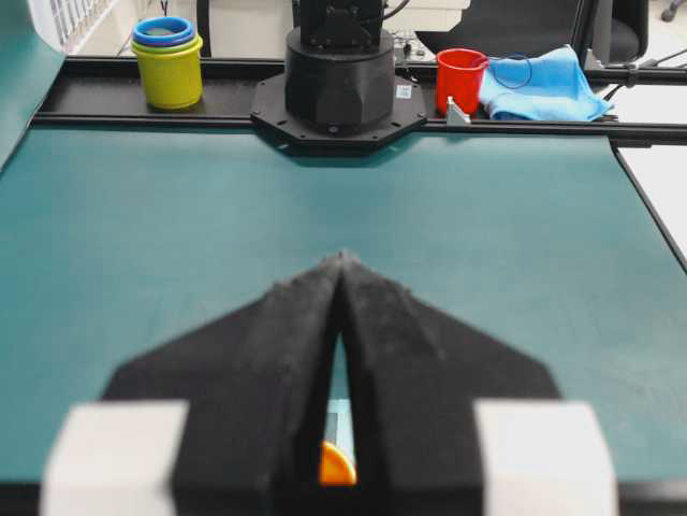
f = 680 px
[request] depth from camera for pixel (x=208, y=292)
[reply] ~0.576 m
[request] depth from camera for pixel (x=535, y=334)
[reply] ~0.540 m
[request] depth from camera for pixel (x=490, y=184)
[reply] ~0.758 m
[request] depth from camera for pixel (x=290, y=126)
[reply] ~0.811 m
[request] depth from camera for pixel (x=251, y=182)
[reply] ~0.746 m
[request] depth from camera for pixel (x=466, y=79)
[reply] ~0.867 m
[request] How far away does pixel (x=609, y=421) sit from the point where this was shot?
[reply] ~0.462 m
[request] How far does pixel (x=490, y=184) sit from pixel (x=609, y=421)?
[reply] ~0.352 m
